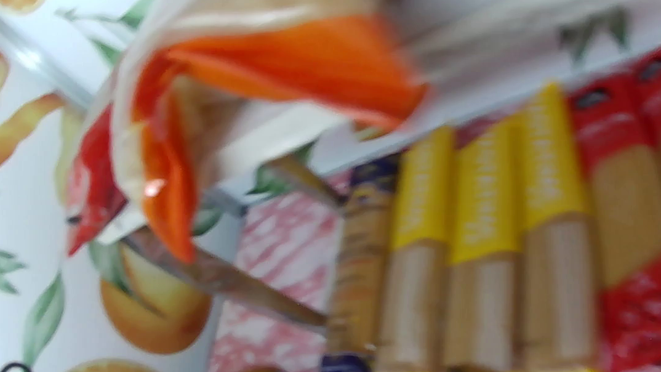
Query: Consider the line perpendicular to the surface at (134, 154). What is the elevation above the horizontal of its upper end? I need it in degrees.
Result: About 3 degrees.
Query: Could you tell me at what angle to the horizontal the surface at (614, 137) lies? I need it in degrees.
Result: About 3 degrees.
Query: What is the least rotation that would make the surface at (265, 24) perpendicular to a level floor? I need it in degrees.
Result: About 38 degrees.
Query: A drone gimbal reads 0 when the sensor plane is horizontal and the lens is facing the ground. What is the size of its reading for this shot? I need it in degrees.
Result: About 57 degrees.
